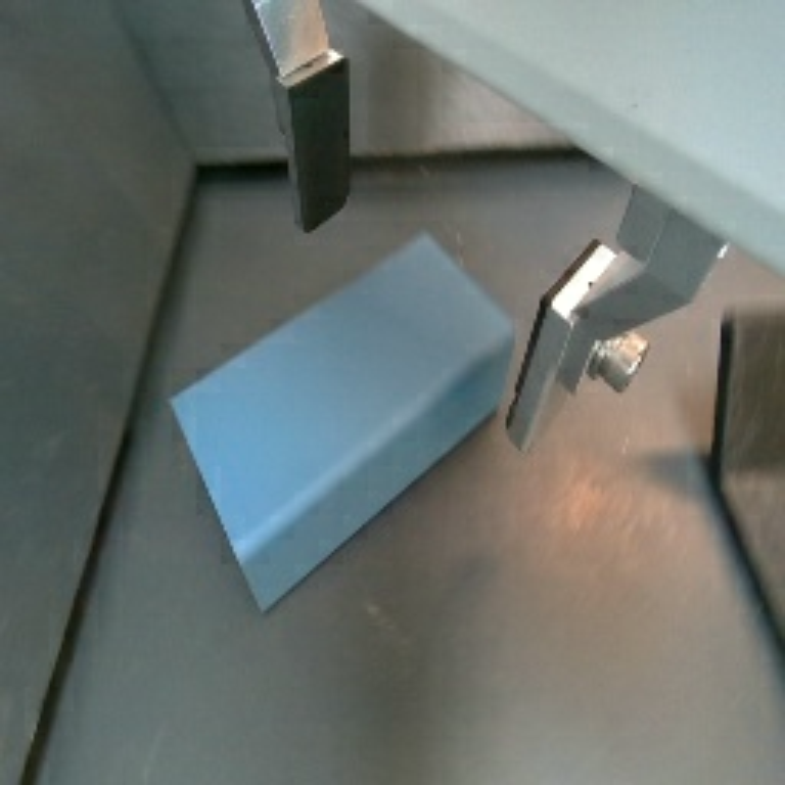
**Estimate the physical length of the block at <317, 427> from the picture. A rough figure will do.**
about 0.10 meters

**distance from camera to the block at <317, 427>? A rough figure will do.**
about 0.14 meters

